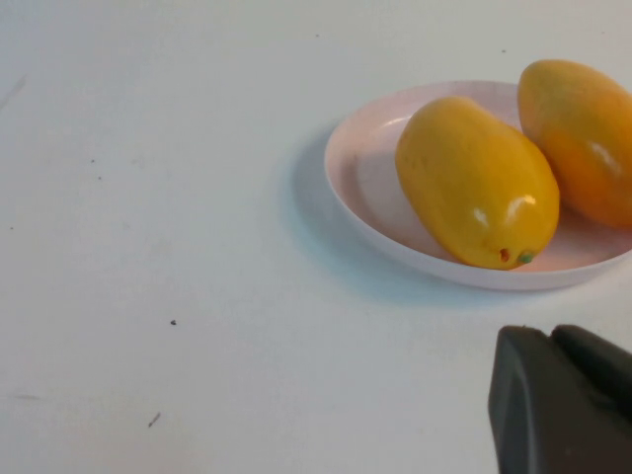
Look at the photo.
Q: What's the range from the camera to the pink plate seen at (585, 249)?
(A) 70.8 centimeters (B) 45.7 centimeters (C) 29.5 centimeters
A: (C)
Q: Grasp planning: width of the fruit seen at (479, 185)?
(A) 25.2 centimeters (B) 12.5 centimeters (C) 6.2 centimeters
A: (C)
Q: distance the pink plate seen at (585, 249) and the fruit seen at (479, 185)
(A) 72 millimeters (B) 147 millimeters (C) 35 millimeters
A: (A)
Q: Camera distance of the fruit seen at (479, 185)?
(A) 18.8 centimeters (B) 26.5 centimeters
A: (B)
